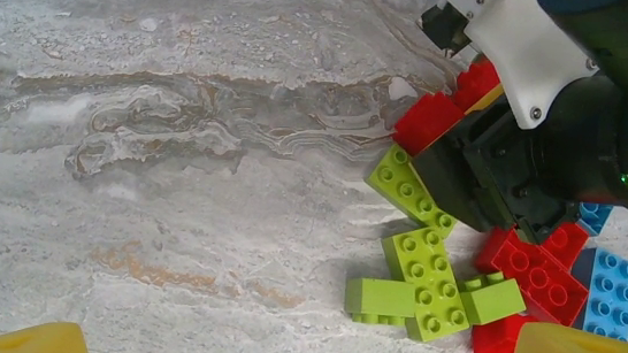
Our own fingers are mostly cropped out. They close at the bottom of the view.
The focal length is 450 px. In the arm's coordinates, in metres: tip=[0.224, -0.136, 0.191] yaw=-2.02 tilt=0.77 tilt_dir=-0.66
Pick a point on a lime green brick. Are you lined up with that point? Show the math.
Lime green brick: pixel (490, 298)
Going straight down, the gripper lands at: (240, 330)
Gap right in the picture ≈ 0.142 m
Gap up in the picture ≈ 0.018 m
Picture right, in the arm's axes = (cos(yaw), sin(yaw)) = (cos(-2.02), sin(-2.02)) = (-0.434, -0.901)
Picture up, in the arm's axes = (-sin(yaw), cos(yaw)) = (0.901, -0.434)
Move = gap right × picture right + gap up × picture up = 0.142 × (-0.434, -0.901) + 0.018 × (0.901, -0.434) = (-0.045, -0.136) m
New position = tip + move = (0.224, -0.136) + (-0.045, -0.136) = (0.179, -0.272) m
Distance to move = √((-0.045)² + (-0.136)²) = 0.143 m
Lined up (within 0.02 m)? 0.143 ≥ 0.02, so no
